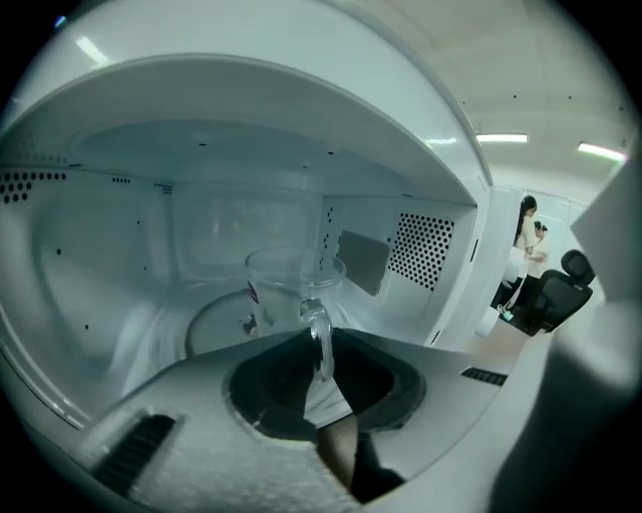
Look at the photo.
> Please estimate how far the point at (418,334) lies from the point at (372,288). I need it in mm. Answer in a sentence.
The distance is about 79 millimeters.
> Depth estimate for the point at (456,243), please. I need it in mm. Tell me briefly.
Around 99 millimeters.
> Depth to the point at (418,334), please. I need it in mm. Tell me briefly.
Maybe 127 millimeters.
> What is the distance between the point at (456,243) and the point at (428,211), measured point to point (mm)? Answer in a sentence.
That's roughly 40 millimeters.
> What's the depth of the point at (428,211) in this frame (mm)? Tell me briefly.
Roughly 122 millimeters from the viewpoint.
> Estimate how far from the lens the point at (350,241) is. I need it in mm. Tell me briefly.
Depth: 233 millimeters.
